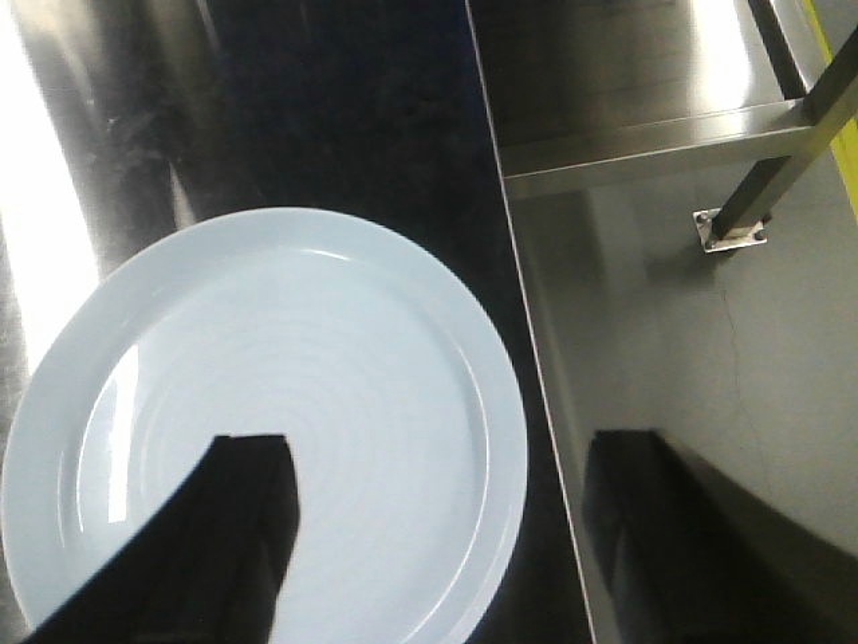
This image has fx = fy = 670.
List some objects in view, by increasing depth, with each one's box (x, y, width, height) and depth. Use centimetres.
1. white plate: [1, 208, 526, 436]; 24.9 cm
2. metal frame: [501, 0, 357, 252]; 76.9 cm

